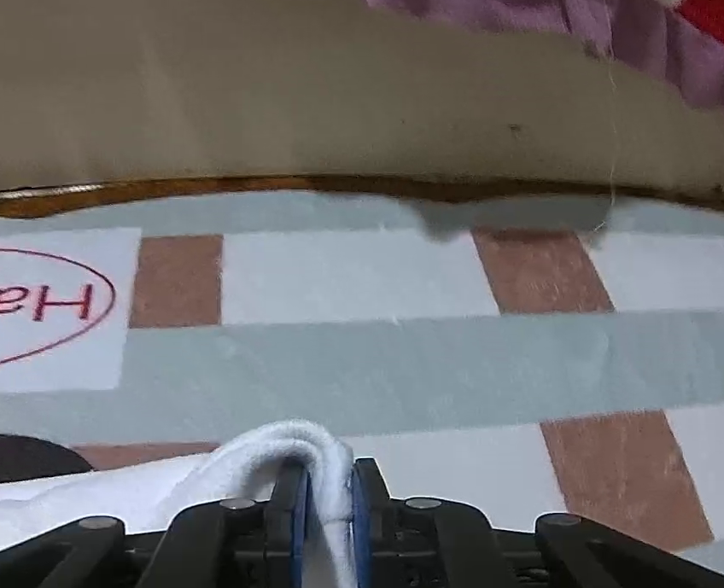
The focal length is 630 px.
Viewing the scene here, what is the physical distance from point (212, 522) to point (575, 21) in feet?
0.885

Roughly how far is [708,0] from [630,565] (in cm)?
35.0

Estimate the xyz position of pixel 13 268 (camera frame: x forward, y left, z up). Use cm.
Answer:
(29.4, 17.4, 1.5)

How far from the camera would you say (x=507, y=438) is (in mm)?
262

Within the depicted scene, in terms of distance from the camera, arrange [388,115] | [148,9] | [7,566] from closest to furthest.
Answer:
[7,566] → [148,9] → [388,115]

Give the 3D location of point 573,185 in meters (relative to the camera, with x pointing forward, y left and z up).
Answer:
(0.407, -0.138, 0.071)

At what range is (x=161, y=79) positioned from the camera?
0.313 metres

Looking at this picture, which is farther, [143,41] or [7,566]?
[143,41]

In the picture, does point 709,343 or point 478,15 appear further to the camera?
point 709,343

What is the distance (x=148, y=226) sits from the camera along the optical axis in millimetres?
325

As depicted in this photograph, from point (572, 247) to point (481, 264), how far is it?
6.3cm

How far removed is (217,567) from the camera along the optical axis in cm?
7.7

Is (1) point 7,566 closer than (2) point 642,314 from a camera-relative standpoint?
Yes

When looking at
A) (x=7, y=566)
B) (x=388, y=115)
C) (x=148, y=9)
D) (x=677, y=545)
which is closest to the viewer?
(x=7, y=566)

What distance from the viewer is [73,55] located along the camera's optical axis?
29.5cm

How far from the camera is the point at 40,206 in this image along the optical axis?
33.1cm

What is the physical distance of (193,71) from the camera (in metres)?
0.312

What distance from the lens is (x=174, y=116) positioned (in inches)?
12.96

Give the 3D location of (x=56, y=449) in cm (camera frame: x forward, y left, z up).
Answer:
(22.6, 11.7, -5.9)

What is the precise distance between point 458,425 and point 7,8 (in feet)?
0.961

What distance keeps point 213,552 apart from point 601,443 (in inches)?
8.89

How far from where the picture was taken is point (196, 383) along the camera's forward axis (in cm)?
26.0

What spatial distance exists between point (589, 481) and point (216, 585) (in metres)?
0.214
